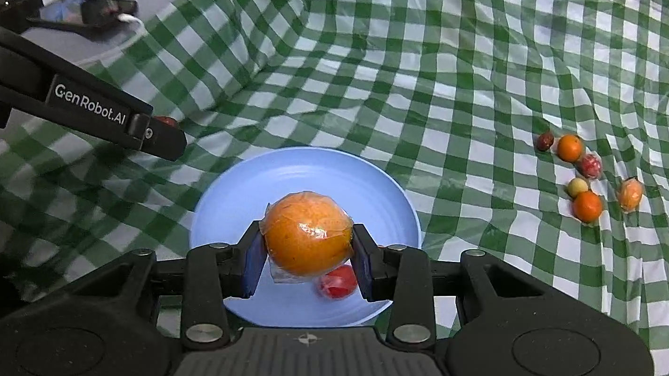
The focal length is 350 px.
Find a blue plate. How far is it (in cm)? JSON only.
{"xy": [240, 197], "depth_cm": 33.7}
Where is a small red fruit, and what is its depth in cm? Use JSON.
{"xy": [339, 282], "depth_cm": 25.4}
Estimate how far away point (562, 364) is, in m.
0.04
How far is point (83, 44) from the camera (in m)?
0.31
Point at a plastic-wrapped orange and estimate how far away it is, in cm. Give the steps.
Pixel: (305, 229)
Edges: (270, 257), (343, 210)
Apparent span = sqrt((343 - 270)^2 + (257 - 210)^2) = 87 px
Real span ≈ 3.2 cm
Depth = focal length * real span / apparent span = 350 * 3.2 / 87 = 12.9 cm
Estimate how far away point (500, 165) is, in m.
0.38
